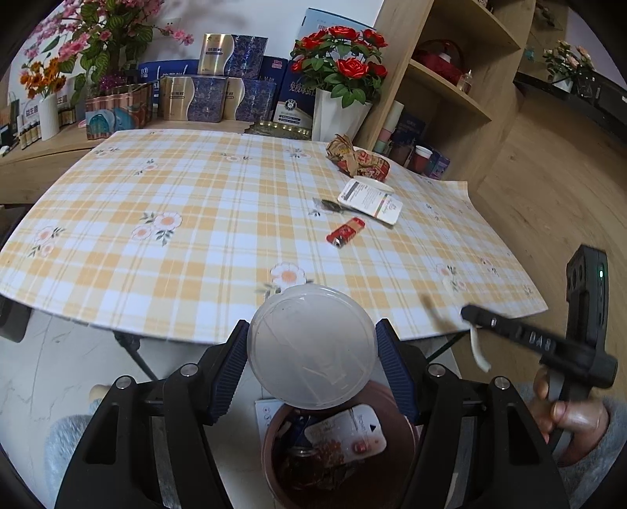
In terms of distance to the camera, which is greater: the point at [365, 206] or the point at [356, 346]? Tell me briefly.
The point at [365, 206], I'd say.
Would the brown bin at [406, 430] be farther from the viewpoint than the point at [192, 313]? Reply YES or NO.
YES.
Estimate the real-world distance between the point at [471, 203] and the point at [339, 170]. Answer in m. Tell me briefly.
About 0.598m, straight-line.
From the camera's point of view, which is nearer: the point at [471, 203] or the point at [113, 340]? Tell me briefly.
The point at [113, 340] is in front.
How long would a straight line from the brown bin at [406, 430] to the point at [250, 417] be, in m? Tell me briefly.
I'd say 0.406m.
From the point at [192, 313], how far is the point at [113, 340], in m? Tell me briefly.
It comes to 0.620m.
